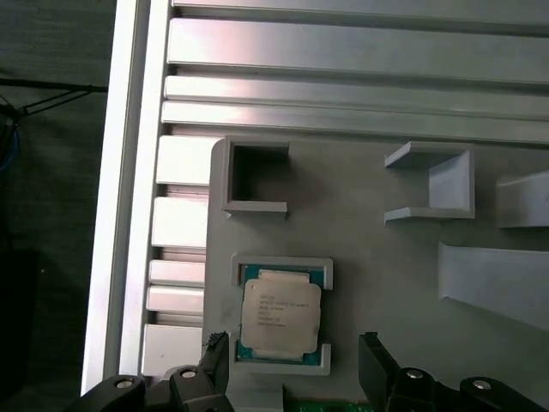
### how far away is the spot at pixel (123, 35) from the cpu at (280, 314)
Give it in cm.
~20cm

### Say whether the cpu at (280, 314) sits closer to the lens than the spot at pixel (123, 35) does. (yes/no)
yes

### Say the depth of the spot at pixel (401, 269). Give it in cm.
~20cm

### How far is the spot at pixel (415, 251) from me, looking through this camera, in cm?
~21cm

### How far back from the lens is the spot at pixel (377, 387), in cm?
~12cm

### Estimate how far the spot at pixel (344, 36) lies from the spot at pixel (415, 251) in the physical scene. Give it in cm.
~15cm

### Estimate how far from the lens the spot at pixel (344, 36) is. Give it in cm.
~22cm

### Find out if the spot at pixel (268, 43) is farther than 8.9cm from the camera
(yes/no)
yes

